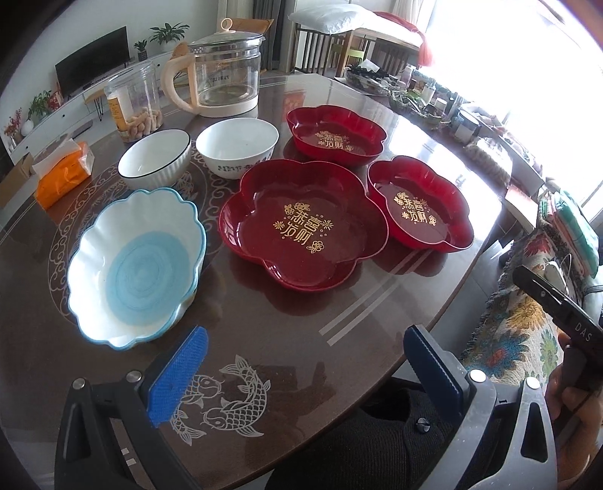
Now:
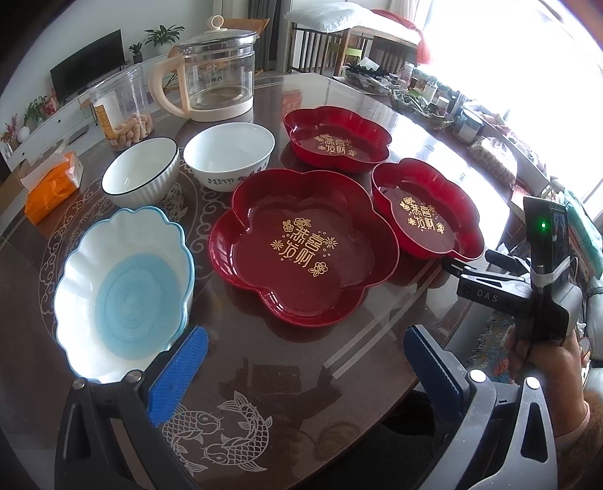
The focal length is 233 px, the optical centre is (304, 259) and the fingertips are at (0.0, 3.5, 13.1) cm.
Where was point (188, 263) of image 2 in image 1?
[200, 236]
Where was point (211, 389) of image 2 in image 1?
[214, 353]
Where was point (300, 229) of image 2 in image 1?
[300, 212]
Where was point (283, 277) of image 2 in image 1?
[284, 252]
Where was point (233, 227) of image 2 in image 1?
[239, 208]
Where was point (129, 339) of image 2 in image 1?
[139, 307]
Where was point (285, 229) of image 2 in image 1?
[287, 212]
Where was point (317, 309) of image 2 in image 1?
[314, 280]
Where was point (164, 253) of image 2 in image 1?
[176, 230]
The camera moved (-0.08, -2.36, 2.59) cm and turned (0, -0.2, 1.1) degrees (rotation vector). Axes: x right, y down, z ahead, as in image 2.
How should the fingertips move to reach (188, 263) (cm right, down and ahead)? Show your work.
Same point in image 1: (200, 236)
Lens distortion: too large to triangulate
Depth by eye ≈ 16.6 cm
Right of the camera ≈ -9.1 cm
Down from the camera ≈ 0.3 cm
Offset = (right, down, depth) - fingertips = (-9.1, 0.3, 16.6) - (0.0, 3.5, 13.1) = (-9.1, -3.2, 3.5) cm
Between the fingers? no
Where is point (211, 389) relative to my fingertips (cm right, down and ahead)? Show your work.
Same point in image 1: (214, 353)
Lens distortion: too large to triangulate
Depth by eye ≈ 16.9 cm
Right of the camera ≈ -8.2 cm
Down from the camera ≈ 11.4 cm
Offset = (right, down, depth) - fingertips = (-8.2, 11.4, 16.9) - (0.0, 3.5, 13.1) = (-8.2, 7.9, 3.8) cm
Between the fingers? no
